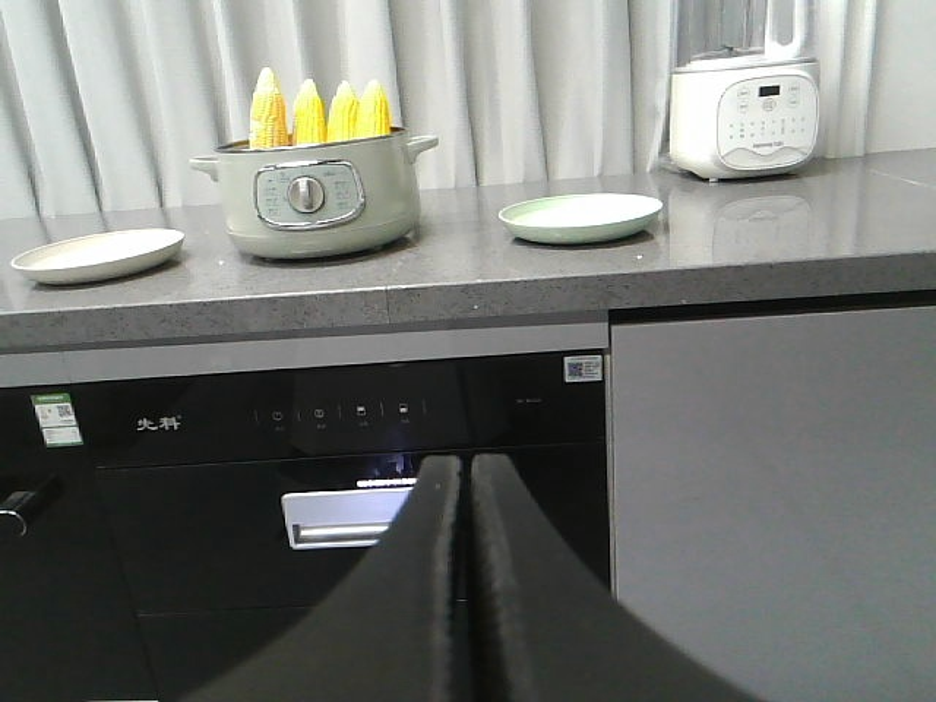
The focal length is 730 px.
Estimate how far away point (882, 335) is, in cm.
74.5
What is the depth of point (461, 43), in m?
1.256
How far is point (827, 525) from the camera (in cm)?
82.7
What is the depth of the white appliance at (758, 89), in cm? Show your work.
True span ≈ 21.2 cm
Endpoints: (672, 89), (818, 89)
Apparent span = 818 − 672 = 146 px
Distance = focal length × true span ÷ apparent span = 730 × 21.2 ÷ 146 = 106.0 cm
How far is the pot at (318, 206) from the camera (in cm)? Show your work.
True span ≈ 12.6 cm
Endpoints: (313, 145), (323, 254)
Apparent span = √((323 − 313)² + (254 − 145)²) = 109 px
Distance = focal length × true span ÷ apparent span = 730 × 12.6 ÷ 109 = 84.4 cm
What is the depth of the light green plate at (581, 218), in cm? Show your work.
True span ≈ 19.0 cm
Endpoints: (505, 224), (658, 213)
Apparent span = √((658 − 505)² + (224 − 213)²) = 153 px
Distance = focal length × true span ÷ apparent span = 730 × 19.0 ÷ 153 = 90.7 cm
